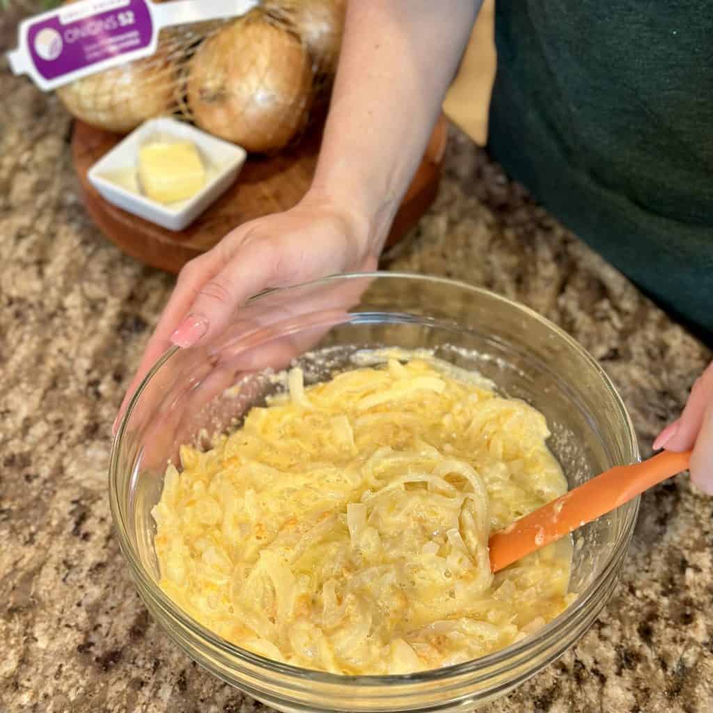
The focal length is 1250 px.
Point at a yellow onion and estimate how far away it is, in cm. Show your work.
Pixel: (250, 84)
Edge pixels: (247, 16), (256, 151)
Size in pixels = √((256 - 247)² + (151 - 16)²) = 135 px
Real size ≈ 9.3 cm
Depth = focal length · real size / size in pixels = 1250 · 9.3 / 135 = 86.1 cm
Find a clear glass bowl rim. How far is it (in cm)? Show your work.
Pixel: (412, 677)
Edge pixels: (127, 560), (636, 499)
Size in pixels = √((636 - 127)² + (560 - 499)²) = 513 px
Real size ≈ 23.3 cm
Depth = focal length · real size / size in pixels = 1250 · 23.3 / 513 = 56.8 cm
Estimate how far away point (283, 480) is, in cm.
65.5
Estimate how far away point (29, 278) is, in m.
0.836
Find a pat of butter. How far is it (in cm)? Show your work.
Pixel: (170, 171)
Edge pixels: (138, 165), (205, 178)
Size in pixels = √((205 - 138)² + (178 - 165)²) = 68 px
Real size ≈ 4.5 cm
Depth = focal length · real size / size in pixels = 1250 · 4.5 / 68 = 82.7 cm
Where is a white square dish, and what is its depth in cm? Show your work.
Pixel: (127, 166)
Edge pixels: (90, 181), (244, 162)
Size in pixels = √((244 - 90)² + (181 - 162)²) = 155 px
Real size ≈ 10.6 cm
Depth = focal length · real size / size in pixels = 1250 · 10.6 / 155 = 85.5 cm
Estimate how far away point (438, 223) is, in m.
0.878
